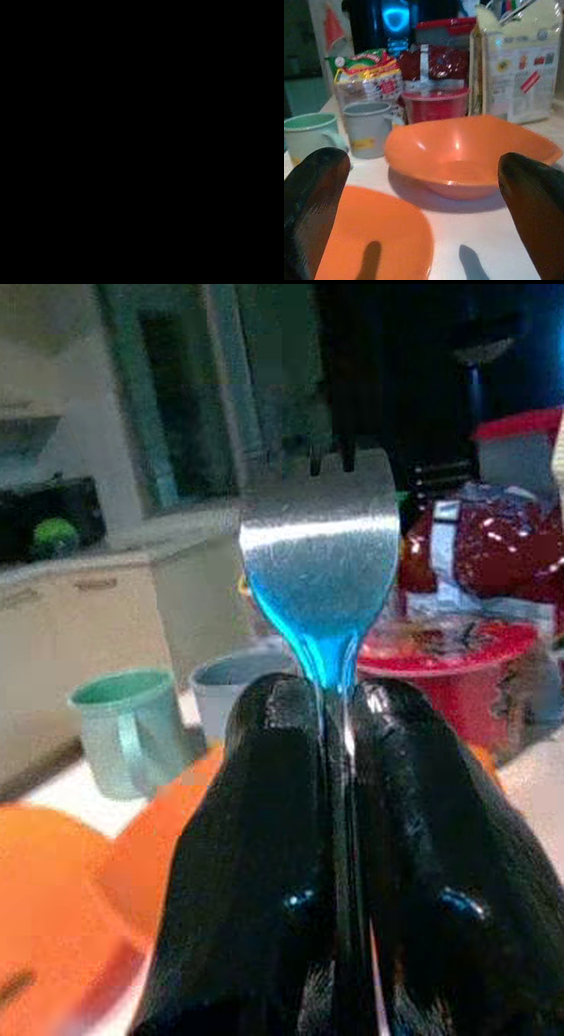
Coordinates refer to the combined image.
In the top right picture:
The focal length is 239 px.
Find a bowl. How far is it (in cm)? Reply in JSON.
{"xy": [467, 152], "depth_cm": 34.4}
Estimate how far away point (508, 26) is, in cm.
44.0
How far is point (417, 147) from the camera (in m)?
0.334
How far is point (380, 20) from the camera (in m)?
0.581
